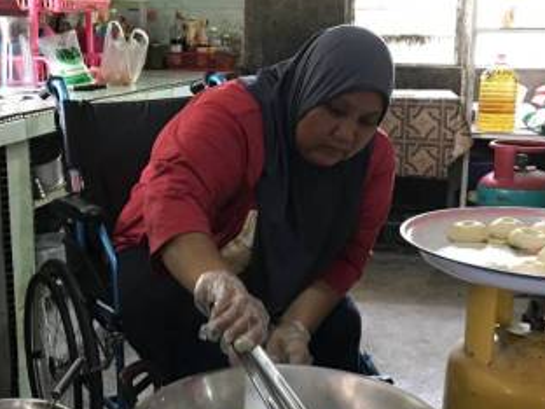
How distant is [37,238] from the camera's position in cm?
251

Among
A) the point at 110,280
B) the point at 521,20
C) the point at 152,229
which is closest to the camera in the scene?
the point at 152,229

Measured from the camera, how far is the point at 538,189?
143 inches

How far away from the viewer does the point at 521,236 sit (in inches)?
60.4

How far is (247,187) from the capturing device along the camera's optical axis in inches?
64.8

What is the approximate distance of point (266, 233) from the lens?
1637 mm

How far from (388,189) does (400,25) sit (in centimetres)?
284

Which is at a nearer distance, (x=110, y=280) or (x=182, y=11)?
(x=110, y=280)

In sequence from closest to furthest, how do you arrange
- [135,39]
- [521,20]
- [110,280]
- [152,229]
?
[152,229], [110,280], [135,39], [521,20]

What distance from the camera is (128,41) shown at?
3422 mm

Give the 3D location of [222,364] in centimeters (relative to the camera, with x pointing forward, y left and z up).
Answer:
(165, 10, -32)

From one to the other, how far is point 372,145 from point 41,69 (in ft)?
5.51

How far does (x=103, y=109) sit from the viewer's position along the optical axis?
6.34 feet

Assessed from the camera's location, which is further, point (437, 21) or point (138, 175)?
point (437, 21)

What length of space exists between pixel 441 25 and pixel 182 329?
3139 millimetres

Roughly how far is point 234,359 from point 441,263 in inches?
15.3

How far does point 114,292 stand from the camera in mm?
1791

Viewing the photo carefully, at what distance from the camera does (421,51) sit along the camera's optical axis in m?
4.40

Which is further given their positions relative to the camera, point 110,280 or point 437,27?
point 437,27

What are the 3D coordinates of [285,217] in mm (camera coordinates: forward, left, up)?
(1631, -25, -26)

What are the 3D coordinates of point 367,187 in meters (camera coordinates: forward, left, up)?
(1.72, -0.20, 0.03)

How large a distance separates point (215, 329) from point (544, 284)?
49 cm

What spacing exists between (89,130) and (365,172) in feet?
2.17
